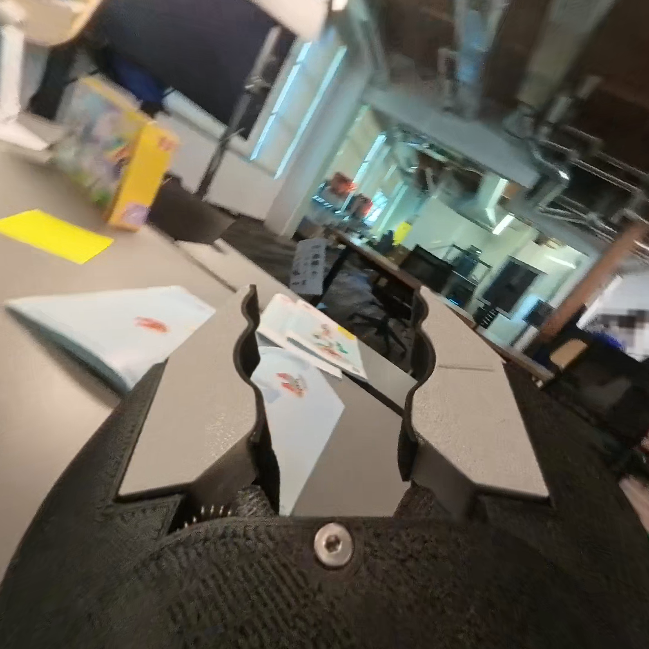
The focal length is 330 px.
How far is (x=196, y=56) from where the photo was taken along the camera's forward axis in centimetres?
168.5

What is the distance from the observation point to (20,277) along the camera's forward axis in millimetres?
273

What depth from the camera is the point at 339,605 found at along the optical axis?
0.147ft

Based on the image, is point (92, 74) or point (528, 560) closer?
point (528, 560)

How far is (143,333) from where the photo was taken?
0.896 ft

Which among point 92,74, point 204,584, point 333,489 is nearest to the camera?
point 204,584

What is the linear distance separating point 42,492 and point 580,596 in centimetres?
20.1

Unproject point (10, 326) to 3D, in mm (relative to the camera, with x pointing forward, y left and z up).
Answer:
(226, 206, -1)

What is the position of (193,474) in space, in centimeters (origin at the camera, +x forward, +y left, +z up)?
(6.5, 2.5, -2.9)

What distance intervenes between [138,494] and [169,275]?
399 mm

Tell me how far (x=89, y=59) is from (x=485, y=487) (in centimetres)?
206.3

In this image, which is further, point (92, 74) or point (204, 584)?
point (92, 74)

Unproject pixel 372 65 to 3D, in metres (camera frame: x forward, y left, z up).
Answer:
(4.342, -0.663, 3.508)

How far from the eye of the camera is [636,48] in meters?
2.549

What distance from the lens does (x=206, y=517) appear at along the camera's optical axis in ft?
0.221

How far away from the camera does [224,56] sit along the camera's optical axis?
5.916 ft

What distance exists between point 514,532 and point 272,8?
3.084 ft

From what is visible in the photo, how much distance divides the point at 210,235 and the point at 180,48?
1.618 m

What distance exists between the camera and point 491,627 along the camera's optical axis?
0.042m

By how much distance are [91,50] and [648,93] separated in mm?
4334

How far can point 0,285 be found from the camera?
254 mm

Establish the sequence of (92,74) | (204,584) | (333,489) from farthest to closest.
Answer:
1. (92,74)
2. (333,489)
3. (204,584)
